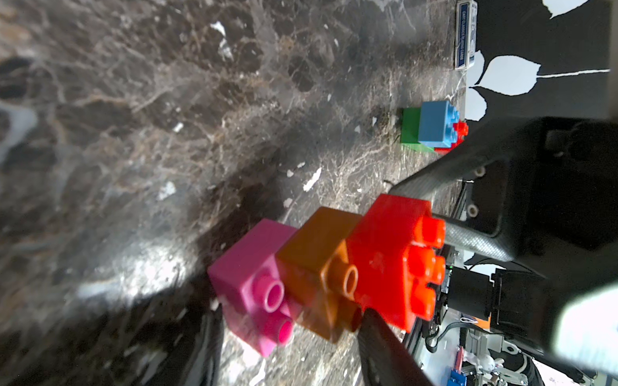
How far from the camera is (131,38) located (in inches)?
2.53

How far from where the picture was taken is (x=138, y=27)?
6.5cm

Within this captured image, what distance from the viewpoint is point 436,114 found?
0.226 m

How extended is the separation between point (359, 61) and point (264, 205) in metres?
0.115

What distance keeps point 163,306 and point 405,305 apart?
0.077m

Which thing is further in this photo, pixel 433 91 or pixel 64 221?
pixel 433 91

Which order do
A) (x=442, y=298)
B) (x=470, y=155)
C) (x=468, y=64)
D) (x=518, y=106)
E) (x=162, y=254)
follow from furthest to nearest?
(x=518, y=106), (x=442, y=298), (x=468, y=64), (x=470, y=155), (x=162, y=254)

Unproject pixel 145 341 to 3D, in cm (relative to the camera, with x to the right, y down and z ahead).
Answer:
(-5.0, 4.2, 8.0)

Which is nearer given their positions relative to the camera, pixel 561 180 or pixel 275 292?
pixel 275 292

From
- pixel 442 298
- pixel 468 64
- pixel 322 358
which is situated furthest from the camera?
pixel 442 298

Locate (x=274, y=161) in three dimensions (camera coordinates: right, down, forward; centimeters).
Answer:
(-1.6, -1.4, 11.8)

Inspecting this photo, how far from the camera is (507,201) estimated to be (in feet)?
0.448

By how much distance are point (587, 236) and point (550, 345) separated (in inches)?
3.48

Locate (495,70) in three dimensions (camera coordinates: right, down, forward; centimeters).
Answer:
(38.9, -24.4, 58.3)

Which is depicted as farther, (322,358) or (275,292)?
(322,358)

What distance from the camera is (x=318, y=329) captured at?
9.6 cm

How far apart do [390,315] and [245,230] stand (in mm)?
59

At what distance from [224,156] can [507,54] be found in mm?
684

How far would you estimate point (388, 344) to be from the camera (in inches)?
3.17

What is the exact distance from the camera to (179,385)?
0.064 metres

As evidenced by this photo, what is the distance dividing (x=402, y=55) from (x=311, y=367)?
0.782 ft

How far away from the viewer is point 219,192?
95 mm

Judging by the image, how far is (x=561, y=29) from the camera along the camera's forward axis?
511 millimetres
